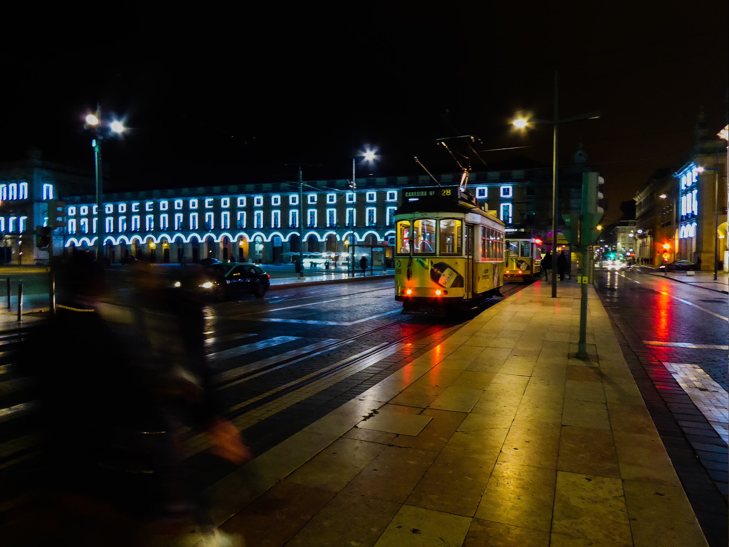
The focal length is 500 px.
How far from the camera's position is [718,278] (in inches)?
1542

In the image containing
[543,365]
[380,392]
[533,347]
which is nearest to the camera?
[380,392]

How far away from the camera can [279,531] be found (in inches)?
119

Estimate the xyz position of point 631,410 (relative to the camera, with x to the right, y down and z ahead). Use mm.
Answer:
(2841, 1453, 5332)

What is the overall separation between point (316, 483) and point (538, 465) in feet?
5.71

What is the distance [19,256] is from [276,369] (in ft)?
203

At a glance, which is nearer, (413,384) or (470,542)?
(470,542)

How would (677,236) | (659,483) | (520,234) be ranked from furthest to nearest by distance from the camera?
(677,236)
(520,234)
(659,483)

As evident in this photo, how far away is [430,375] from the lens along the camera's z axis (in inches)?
271

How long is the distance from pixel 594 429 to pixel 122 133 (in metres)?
22.3

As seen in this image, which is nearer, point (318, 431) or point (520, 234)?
point (318, 431)

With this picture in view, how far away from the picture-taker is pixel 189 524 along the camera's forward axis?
3.09m

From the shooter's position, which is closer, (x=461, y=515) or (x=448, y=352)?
(x=461, y=515)

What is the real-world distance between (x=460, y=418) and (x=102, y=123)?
52.0ft

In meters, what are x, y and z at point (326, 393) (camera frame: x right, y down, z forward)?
(-0.47, 1.48, 6.18)

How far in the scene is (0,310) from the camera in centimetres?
1479

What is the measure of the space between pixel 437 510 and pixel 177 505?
1.70m

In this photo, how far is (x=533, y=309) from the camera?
47.3 feet

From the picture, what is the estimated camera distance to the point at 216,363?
7.89 metres

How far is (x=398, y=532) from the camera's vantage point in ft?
9.80

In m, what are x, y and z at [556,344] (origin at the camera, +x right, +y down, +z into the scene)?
(3.48, 1.29, 9.06)

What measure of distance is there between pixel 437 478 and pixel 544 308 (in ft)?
39.4

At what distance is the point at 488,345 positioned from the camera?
9.07m
